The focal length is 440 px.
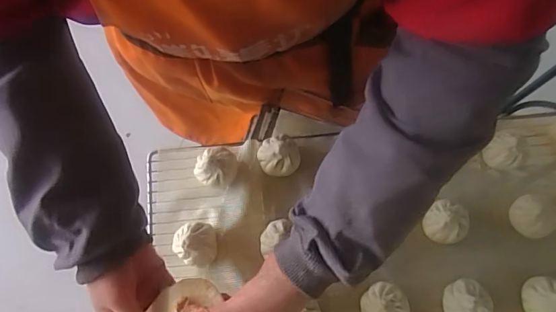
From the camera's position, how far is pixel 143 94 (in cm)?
72.4

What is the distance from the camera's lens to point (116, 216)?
16.13 inches

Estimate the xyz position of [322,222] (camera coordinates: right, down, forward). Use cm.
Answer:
(3.7, 5.5, 36.3)

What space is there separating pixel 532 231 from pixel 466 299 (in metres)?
0.126

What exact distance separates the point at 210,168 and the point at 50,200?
202 millimetres

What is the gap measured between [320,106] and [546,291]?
0.366 meters

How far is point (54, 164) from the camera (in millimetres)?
388

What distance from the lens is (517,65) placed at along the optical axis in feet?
1.000

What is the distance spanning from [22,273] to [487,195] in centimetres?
157.6

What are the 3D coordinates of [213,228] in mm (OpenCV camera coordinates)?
(-81, 91, 550)

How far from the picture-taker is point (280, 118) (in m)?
0.626

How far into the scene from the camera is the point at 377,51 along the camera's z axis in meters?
0.536

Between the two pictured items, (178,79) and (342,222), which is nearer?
(342,222)

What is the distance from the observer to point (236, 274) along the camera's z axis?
1.747ft

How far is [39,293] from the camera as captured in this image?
154.5 centimetres

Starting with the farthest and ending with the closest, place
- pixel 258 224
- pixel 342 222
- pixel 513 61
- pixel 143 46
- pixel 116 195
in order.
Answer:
1. pixel 258 224
2. pixel 143 46
3. pixel 116 195
4. pixel 342 222
5. pixel 513 61

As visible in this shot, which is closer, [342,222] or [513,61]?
[513,61]

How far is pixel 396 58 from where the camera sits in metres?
0.351

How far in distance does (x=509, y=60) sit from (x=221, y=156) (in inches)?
14.44

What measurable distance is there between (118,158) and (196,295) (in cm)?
15.1

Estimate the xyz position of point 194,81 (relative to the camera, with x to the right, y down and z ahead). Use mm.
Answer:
(-106, -96, 559)

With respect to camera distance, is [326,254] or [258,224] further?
[258,224]

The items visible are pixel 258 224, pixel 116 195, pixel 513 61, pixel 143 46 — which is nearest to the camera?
pixel 513 61
